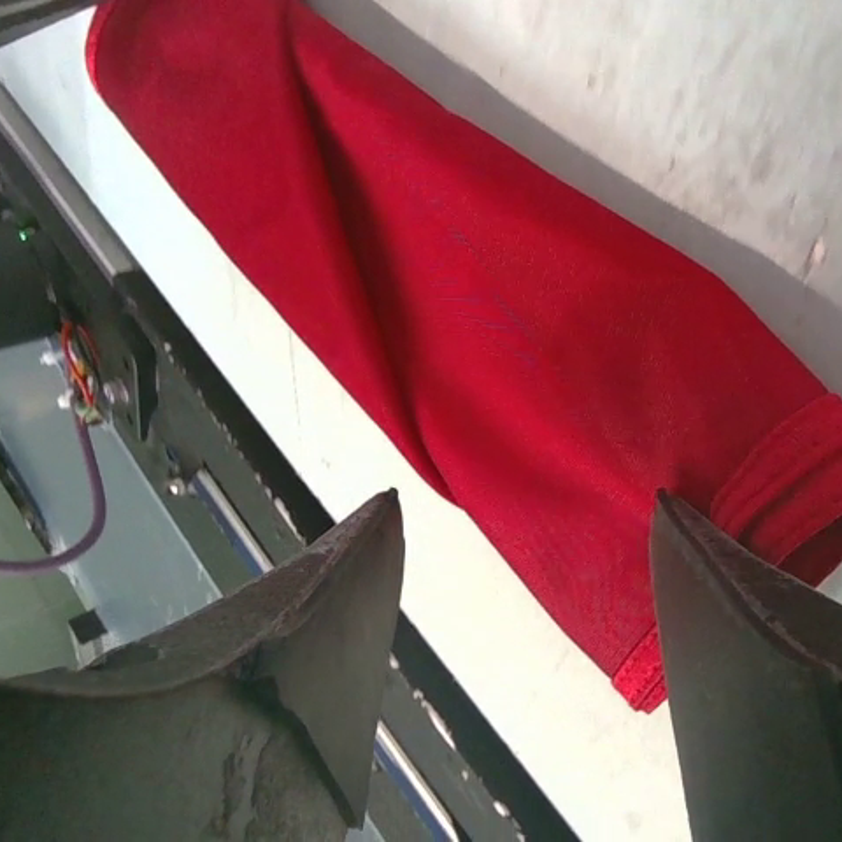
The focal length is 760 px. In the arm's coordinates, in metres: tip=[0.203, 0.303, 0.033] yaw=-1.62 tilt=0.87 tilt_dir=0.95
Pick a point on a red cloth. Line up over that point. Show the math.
Red cloth: pixel (572, 378)
Spot straight below the gripper: (575, 480)
Error right in the picture ~ -0.001 m
Error up in the picture ~ 0.023 m
Picture right, in the arm's axes = (cos(yaw), sin(yaw)) = (cos(-1.62), sin(-1.62)) = (-0.049, -0.999)
Picture up, in the arm's axes = (-sin(yaw), cos(yaw)) = (0.999, -0.049)
Move = error right * picture right + error up * picture up = -0.001 * (-0.049, -0.999) + 0.023 * (0.999, -0.049) = (0.023, 0.000) m
Goal = tip + move = (0.203, 0.303) + (0.023, 0.000) = (0.226, 0.303) m
Distance to move = sqrt(0.023**2 + 0.000**2) = 0.023 m
Lined up already (within 0.02 m)? 0.023 >= 0.02, so no
